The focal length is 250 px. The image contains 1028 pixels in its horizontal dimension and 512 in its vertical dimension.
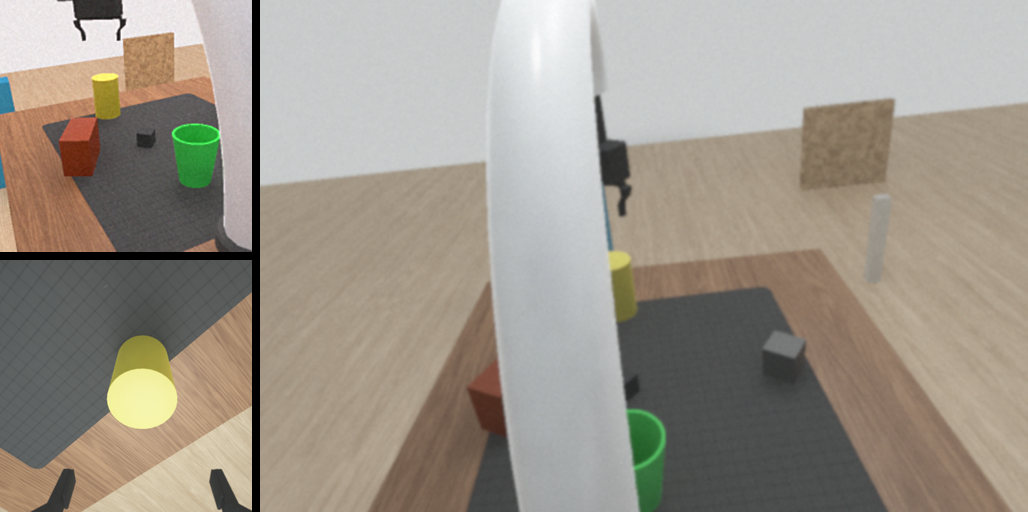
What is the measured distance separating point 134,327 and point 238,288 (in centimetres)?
11.1

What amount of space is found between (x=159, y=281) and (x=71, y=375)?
0.478 feet

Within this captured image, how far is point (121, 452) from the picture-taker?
0.35 meters

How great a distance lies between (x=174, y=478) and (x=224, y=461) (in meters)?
0.34

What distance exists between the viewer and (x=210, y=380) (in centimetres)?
29.1

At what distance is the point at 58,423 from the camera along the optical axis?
1.099ft

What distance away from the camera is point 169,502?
1748 mm

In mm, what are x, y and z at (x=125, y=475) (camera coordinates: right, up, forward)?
(0, -136, 374)

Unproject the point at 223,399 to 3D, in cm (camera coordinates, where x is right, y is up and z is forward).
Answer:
(12.2, -1.7, 30.2)

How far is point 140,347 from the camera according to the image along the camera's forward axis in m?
0.23

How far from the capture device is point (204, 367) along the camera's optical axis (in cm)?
28.4

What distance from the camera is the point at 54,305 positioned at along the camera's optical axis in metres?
0.26

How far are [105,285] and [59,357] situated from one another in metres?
0.10

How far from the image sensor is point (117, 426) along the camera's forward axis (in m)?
0.33

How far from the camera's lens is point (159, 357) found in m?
0.22

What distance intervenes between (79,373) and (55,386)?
37 millimetres

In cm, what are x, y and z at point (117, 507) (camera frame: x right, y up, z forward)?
(-6.2, -88.7, 180.2)

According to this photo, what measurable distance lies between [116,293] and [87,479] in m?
0.28

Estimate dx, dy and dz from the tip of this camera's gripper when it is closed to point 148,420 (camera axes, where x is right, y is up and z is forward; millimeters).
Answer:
(10, 19, 80)
